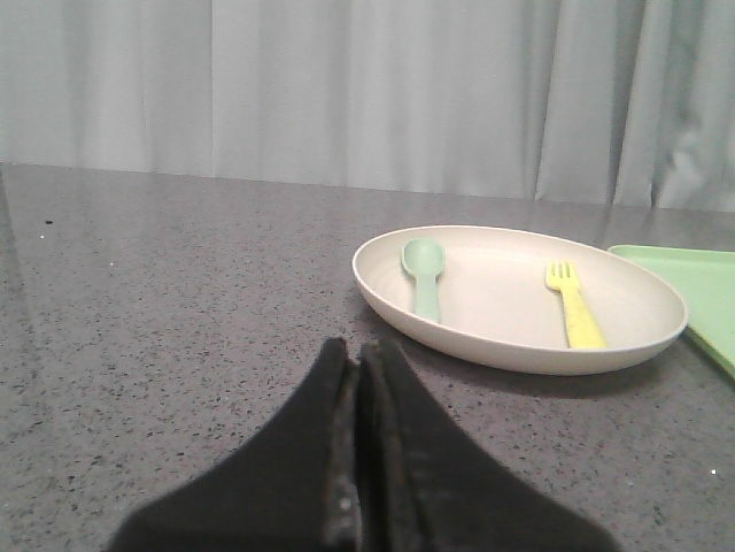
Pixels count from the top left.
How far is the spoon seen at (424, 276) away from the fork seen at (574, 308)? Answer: 10.9 cm
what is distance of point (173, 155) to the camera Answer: 76.7 cm
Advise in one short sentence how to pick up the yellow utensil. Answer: Grasp it gently by its wider handle end and lift it straight up to clear the rim around it.
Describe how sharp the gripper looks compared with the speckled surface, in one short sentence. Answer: The dark gripper at the bottom is blurry, while the speckled surface is in clearer focus.
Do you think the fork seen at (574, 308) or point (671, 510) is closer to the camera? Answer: point (671, 510)
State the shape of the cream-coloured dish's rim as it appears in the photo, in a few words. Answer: A rounded oval
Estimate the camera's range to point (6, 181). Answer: 68.0 cm
